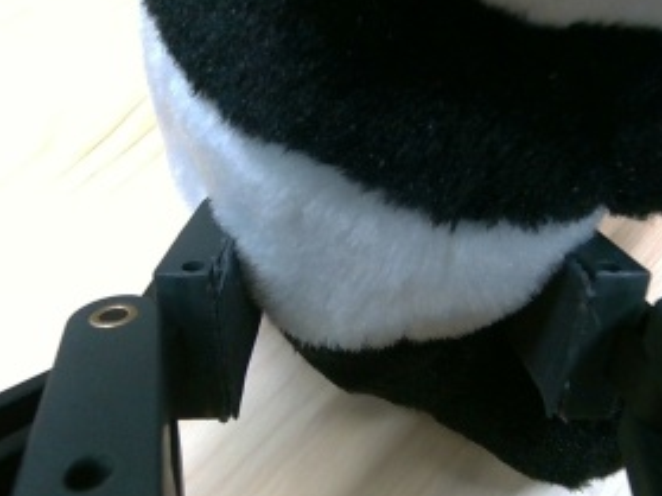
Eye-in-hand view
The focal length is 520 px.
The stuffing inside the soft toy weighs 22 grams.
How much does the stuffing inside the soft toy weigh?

22 grams

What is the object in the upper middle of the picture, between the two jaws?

A black-and-white plush toy

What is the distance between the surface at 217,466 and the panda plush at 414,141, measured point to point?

3.8 inches

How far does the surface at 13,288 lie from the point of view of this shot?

6.1 inches

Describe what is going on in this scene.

A black gripper has its two jaws on either side of a fuzzy black-and-white plush toy. Beneath them is a pale surface with a wood-like grain, brightly lit on the left.

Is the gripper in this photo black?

Yes, the gripper is black.

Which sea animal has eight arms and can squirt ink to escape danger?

The octopus has eight arms and can squirt ink.

